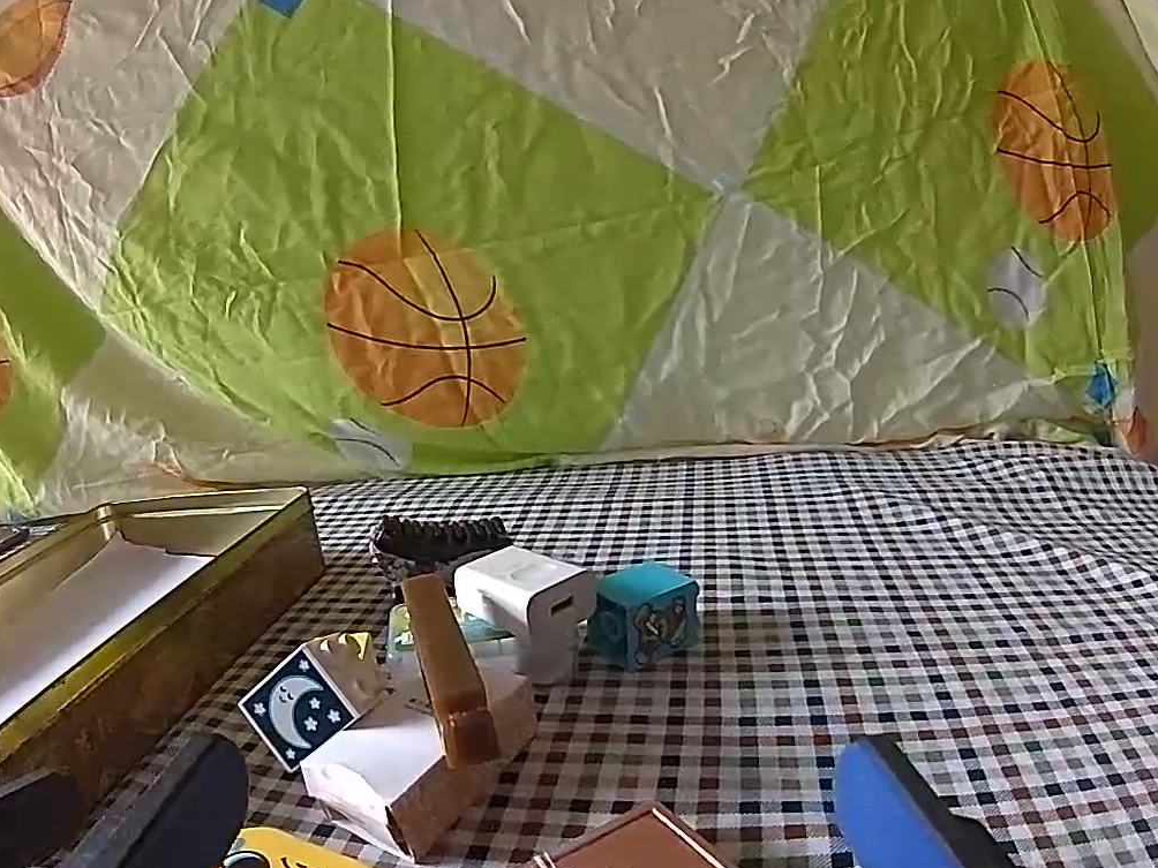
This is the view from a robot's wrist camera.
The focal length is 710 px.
How far is the long brown bar from me, looking through this camera?
A: 388 mm
B: 215 mm
C: 699 mm
D: 1259 mm

B

Would the teal cube go between two walls 80 mm apart?
A: No
B: Yes

B

Which is the closer of the two, the basketball-print sheet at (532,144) or the white charger?
A: the white charger
B: the basketball-print sheet

A

distance the moon block at (294,703) and the white charger at (525,601)
A: 92 mm
B: 57 mm

A

Between the table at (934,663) and the long brown bar at (444,663), how far is it?
A: 202 mm
B: 138 mm

A

Tell me: the white box or the table, which is nearer the camera?
A: the white box
B: the table

A

